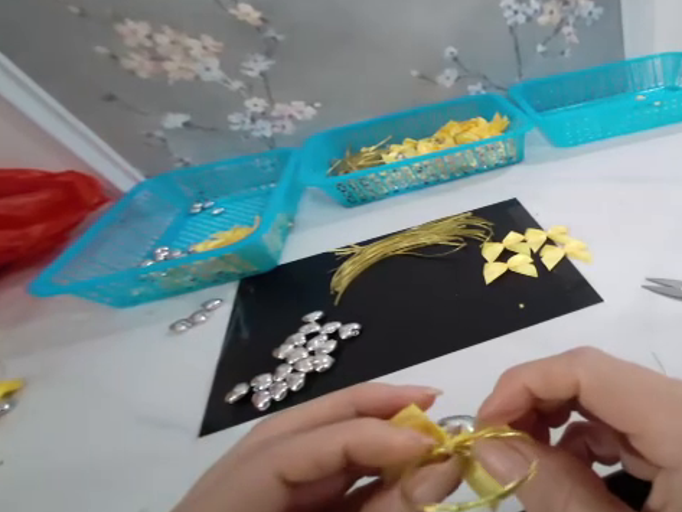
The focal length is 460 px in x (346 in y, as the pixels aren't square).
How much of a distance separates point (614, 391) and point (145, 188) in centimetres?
68.9

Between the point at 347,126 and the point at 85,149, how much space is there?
295 mm

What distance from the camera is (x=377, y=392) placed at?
0.159 metres

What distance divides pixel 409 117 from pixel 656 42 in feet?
1.350

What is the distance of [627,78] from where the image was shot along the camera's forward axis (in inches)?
22.33

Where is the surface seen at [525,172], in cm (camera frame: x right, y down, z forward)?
(20.8, -13.1, 51.1)

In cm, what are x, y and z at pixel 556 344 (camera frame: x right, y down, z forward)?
(13.8, 8.2, 29.0)

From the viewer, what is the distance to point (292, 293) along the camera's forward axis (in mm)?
477

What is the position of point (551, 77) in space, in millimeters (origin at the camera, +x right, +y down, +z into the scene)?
(284, -345, 590)

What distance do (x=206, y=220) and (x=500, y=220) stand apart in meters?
0.400

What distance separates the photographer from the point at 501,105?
23.05 inches

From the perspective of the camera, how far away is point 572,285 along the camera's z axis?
1.079 feet

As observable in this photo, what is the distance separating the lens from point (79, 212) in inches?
25.95

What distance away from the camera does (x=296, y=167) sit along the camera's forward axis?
592mm

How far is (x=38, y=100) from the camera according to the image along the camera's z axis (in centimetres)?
66.2

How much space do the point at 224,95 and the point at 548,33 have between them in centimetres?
43.6

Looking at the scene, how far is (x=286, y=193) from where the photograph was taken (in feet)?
1.857
